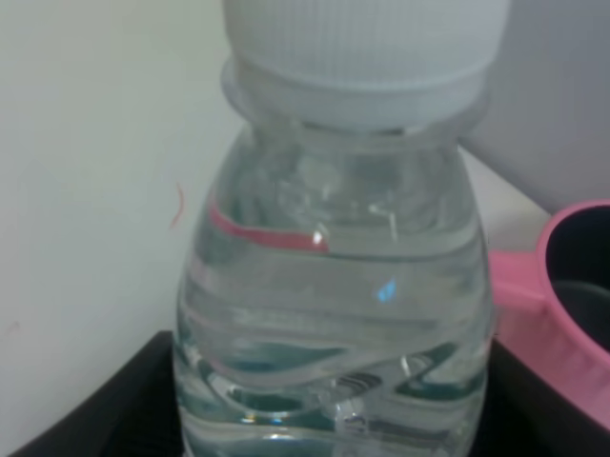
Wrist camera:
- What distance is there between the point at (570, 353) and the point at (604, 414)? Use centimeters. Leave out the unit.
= 3.6
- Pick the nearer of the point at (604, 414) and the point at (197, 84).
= point at (604, 414)
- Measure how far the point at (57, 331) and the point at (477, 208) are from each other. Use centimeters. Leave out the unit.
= 23.2
